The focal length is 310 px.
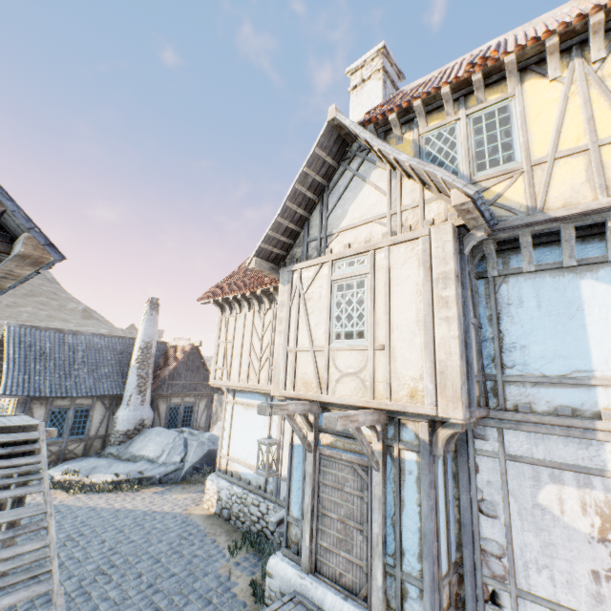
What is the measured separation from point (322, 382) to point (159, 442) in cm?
1148

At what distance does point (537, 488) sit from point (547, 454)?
52 cm

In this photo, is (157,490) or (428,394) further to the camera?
(157,490)

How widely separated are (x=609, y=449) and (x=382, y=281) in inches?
154

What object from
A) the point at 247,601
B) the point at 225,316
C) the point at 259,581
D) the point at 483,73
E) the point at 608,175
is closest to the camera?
the point at 608,175

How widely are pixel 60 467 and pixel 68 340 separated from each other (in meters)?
6.00

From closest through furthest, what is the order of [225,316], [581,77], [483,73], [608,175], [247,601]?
[608,175] < [581,77] < [483,73] < [247,601] < [225,316]

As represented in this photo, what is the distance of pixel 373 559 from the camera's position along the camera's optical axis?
475 cm

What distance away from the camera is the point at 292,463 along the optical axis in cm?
638

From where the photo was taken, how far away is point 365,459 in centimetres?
525

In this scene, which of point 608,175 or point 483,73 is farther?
point 483,73

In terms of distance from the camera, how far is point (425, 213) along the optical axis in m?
5.51

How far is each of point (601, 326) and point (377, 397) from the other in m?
3.43

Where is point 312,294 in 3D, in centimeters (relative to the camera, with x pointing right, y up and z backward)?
(16, 24, -669)

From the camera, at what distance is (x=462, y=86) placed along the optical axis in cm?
570

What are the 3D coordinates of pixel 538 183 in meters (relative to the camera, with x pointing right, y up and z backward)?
(3.67, 1.91, -4.80)

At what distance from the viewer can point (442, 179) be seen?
4633 mm

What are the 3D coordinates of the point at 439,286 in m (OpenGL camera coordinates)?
(2.13, 0.30, -4.86)

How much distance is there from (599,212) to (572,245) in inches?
21.2

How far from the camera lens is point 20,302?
245 feet

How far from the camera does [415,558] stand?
14.7ft

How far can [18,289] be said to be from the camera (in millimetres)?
79938

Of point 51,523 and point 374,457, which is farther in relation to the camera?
point 51,523
